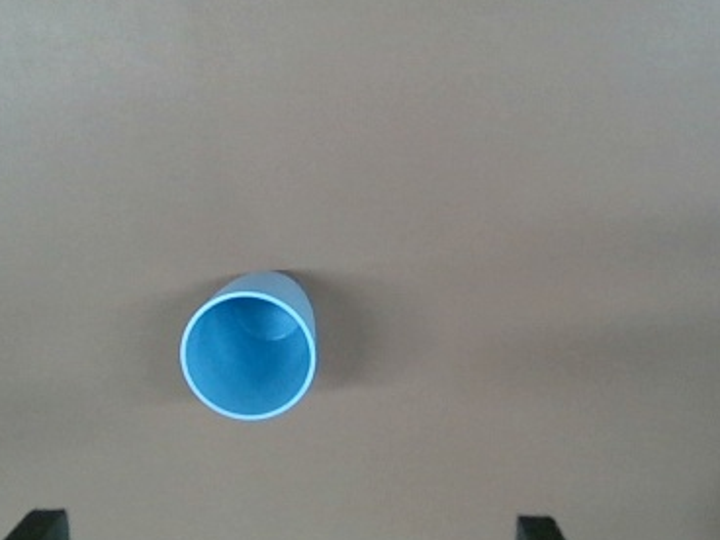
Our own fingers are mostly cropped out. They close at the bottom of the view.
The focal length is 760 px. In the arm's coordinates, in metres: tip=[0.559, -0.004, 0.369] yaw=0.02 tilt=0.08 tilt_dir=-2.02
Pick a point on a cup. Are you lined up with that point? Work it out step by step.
Cup: pixel (251, 343)
Going straight down, the gripper lands at: (347, 244)
Error right in the picture ≈ -0.066 m
Error up in the picture ≈ -0.066 m
Picture right, in the arm's axes = (cos(yaw), sin(yaw)) = (cos(0.02), sin(0.02)) = (1.000, 0.020)
Picture up, in the arm's axes = (-sin(yaw), cos(yaw)) = (-0.020, 1.000)
Move = error right * picture right + error up * picture up = -0.066 * (1.000, 0.020) + (-0.066) * (-0.020, 1.000) = (-0.065, -0.067) m
Target = tip + move = (0.559, -0.004) + (-0.065, -0.067) = (0.494, -0.071) m
Length of the move = sqrt((-0.065)^2 + (-0.067)^2) = 0.093 m
Lined up (within 0.02 m)? 0.093 >= 0.02, so no
